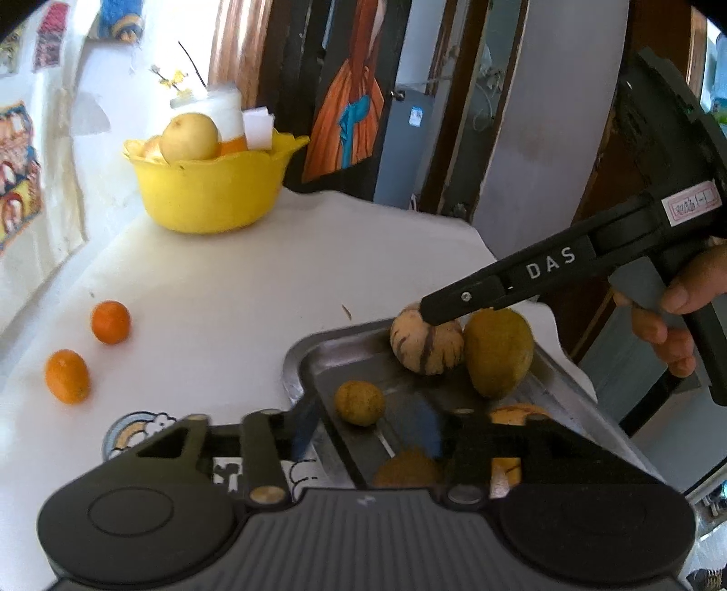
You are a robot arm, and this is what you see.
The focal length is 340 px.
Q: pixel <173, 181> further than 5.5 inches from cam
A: Yes.
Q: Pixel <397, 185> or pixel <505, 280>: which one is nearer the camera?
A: Pixel <505, 280>.
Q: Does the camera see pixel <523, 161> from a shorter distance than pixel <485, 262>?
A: No.
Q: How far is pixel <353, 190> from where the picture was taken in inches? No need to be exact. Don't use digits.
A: Forty-six inches.
